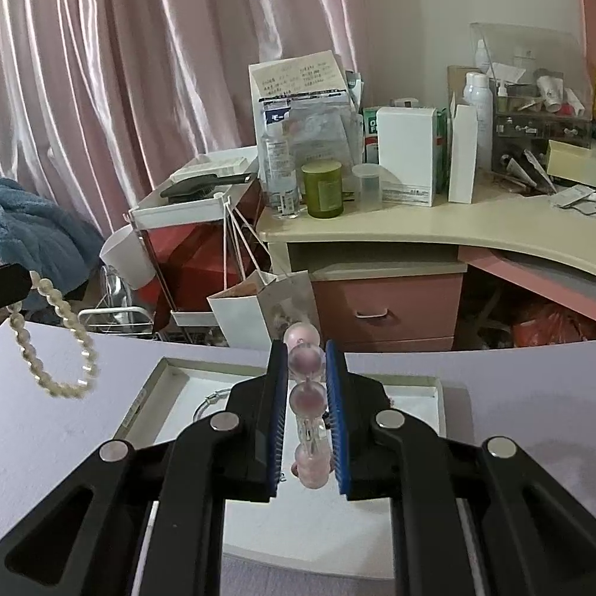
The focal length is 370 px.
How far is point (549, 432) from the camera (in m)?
0.25
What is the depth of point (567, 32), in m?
0.67
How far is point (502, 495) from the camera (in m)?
0.05
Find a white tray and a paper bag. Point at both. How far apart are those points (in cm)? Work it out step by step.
White tray: at (319, 532), depth ≈ 22.3 cm
Paper bag: at (253, 313), depth ≈ 63.6 cm
Difference in the image plane ≈ 15.4 cm
Depth difference = 63.6 - 22.3 = 41.3 cm
Straight-line distance = √(difference in the image plane² + depth difference²) = √(15.4² + 41.3²) = 44.1 cm
